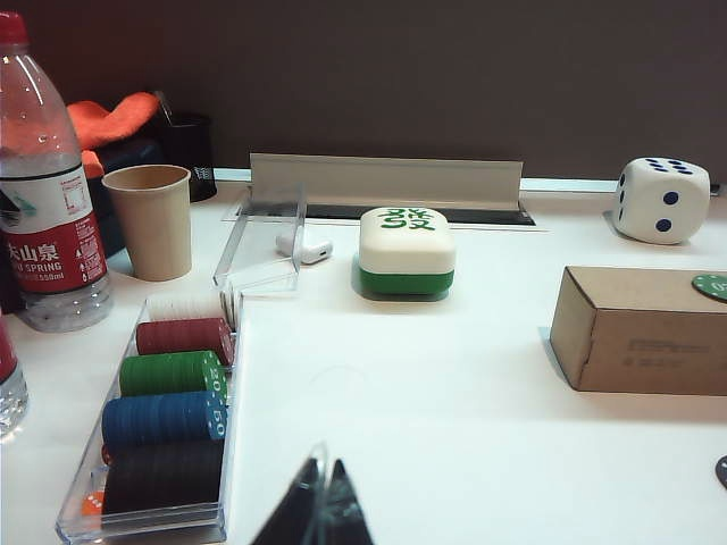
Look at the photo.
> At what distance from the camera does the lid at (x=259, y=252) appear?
55.3 centimeters.
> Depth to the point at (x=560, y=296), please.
39.9 centimeters.
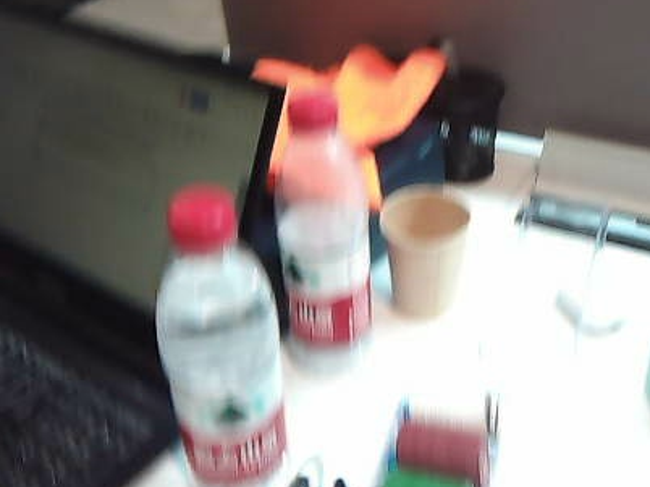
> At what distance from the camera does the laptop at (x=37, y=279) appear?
62.3 centimeters.
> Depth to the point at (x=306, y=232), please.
48.3 centimeters.
